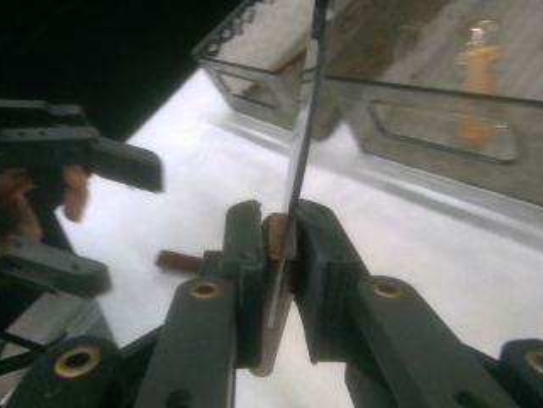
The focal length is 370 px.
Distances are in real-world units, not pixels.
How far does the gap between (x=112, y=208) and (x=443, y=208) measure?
0.34 m

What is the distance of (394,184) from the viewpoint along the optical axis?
10.30 inches

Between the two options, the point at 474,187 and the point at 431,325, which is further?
the point at 474,187

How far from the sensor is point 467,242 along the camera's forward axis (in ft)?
0.71

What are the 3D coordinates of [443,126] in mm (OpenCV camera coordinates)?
(109, -49, 243)

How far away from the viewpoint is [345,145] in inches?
12.03

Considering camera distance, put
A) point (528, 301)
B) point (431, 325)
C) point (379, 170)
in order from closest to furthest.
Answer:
point (431, 325) → point (528, 301) → point (379, 170)

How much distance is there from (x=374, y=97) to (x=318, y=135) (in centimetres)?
9.8

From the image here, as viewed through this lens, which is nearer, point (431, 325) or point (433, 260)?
point (431, 325)

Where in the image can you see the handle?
(277, 238)

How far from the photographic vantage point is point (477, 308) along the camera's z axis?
0.636ft

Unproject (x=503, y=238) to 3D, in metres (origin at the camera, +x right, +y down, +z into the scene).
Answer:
(0.125, 0.019, 0.209)

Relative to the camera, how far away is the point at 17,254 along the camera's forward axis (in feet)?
0.47

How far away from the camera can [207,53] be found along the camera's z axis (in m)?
0.38

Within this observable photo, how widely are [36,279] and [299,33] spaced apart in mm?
396

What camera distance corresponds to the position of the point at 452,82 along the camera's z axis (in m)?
0.29

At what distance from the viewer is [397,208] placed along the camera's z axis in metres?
0.25

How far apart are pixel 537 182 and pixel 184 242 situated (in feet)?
0.83
